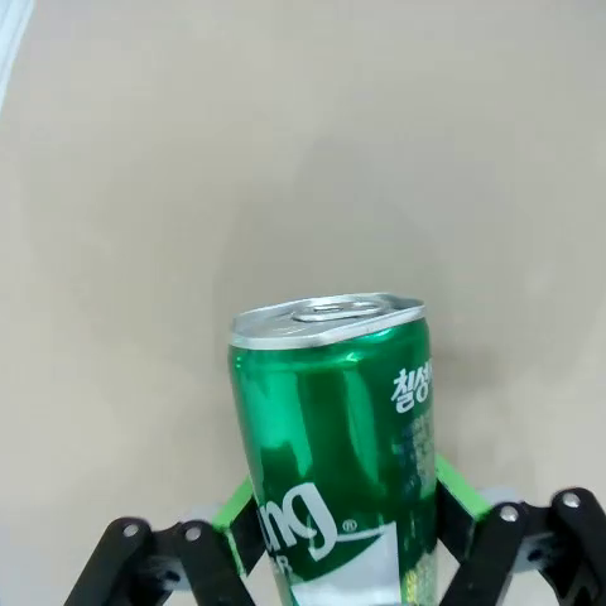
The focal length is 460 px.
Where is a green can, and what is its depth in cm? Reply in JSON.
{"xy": [331, 371], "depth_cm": 8.3}
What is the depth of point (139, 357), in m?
0.161
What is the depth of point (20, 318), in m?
0.170
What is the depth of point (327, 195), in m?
0.149
